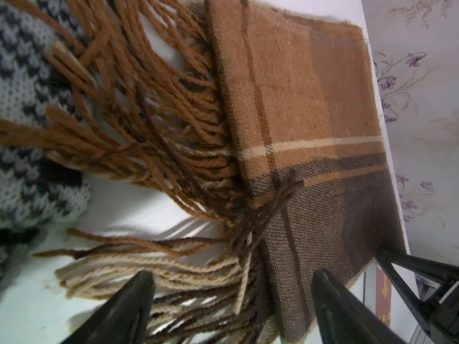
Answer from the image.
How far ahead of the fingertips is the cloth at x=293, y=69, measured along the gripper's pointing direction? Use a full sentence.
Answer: Along where the gripper points, the separation between its tips and the cloth at x=293, y=69 is 13.5 cm.
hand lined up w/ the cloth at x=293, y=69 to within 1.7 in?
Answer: No
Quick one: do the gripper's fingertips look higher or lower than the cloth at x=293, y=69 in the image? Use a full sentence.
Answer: The gripper's fingertips are lower in the image.
